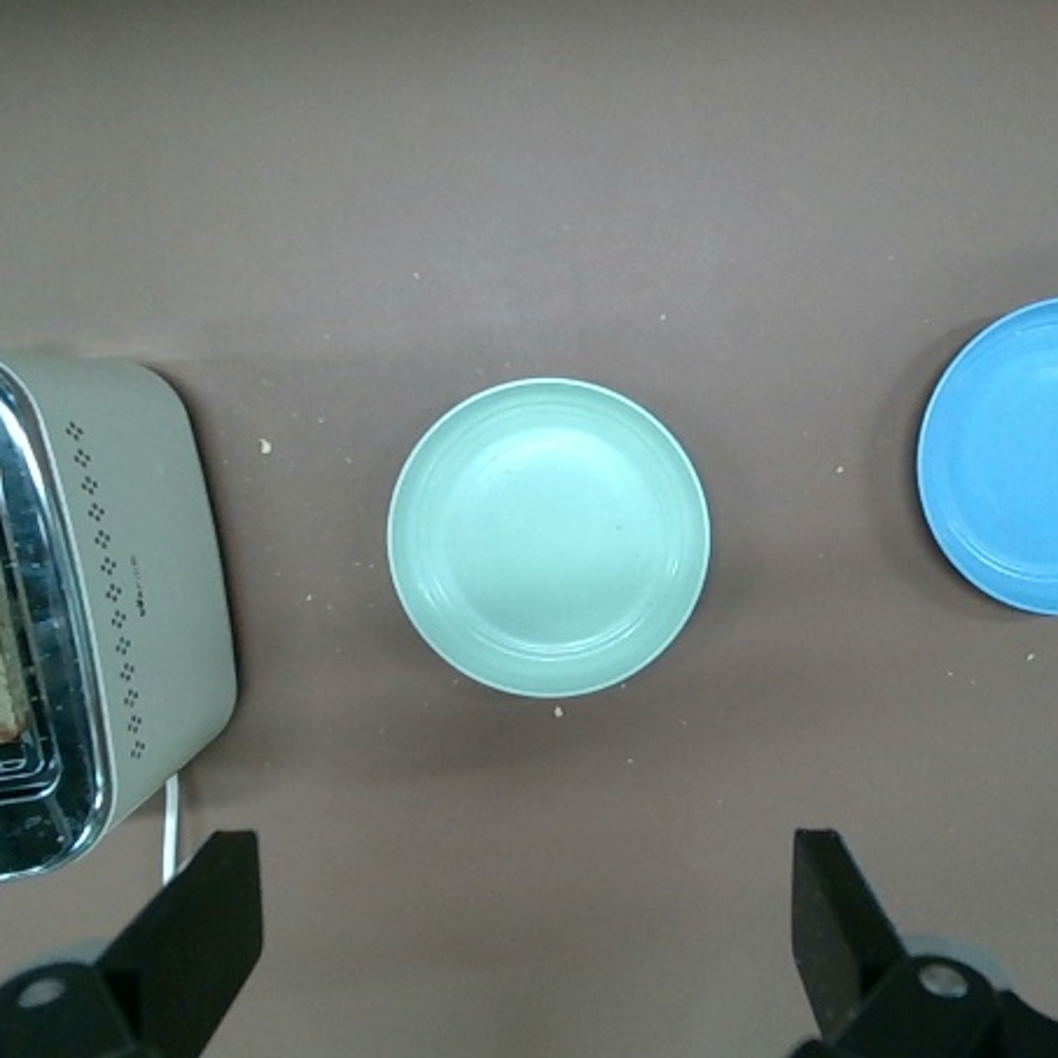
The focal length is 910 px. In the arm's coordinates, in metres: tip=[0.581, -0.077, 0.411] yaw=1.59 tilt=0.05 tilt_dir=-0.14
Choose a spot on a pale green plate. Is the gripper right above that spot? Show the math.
Pale green plate: at (550, 536)
Spot straight below the gripper: (575, 517)
Gap right in the picture ≈ -0.016 m
Gap up in the picture ≈ -0.012 m
Picture right, in the arm's axes = (cos(yaw), sin(yaw)) = (cos(1.59), sin(1.59)) = (-0.019, 1.000)
Picture up, in the arm's axes = (-sin(yaw), cos(yaw)) = (-1.000, -0.019)
Move = gap right × picture right + gap up × picture up = -0.016 × (-0.019, 1.000) + (-0.012) × (-1.000, -0.019) = (0.012, -0.016) m
Target = tip + move = (0.581, -0.077) + (0.012, -0.016) = (0.593, -0.093) m
Length of the move = √(0.012² + (-0.016)²) = 0.02000 m
Lined up (within 0.02 m)? 0.02000 ≥ 0.02, so no
